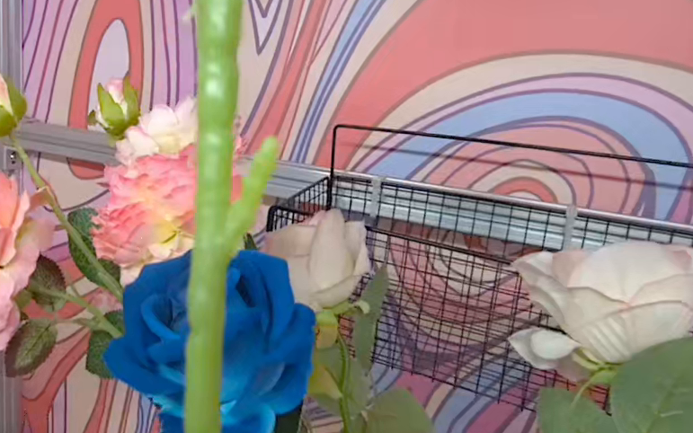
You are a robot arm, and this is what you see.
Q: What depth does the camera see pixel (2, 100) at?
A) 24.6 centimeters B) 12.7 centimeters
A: A)
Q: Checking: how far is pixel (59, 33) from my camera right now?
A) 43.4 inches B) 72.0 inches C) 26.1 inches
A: C)
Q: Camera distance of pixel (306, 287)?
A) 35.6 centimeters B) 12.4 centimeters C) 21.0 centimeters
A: A)
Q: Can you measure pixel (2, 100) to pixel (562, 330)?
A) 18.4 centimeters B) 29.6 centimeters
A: B)
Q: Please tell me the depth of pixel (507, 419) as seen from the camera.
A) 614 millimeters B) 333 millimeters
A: A)
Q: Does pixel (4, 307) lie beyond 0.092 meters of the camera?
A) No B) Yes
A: B)
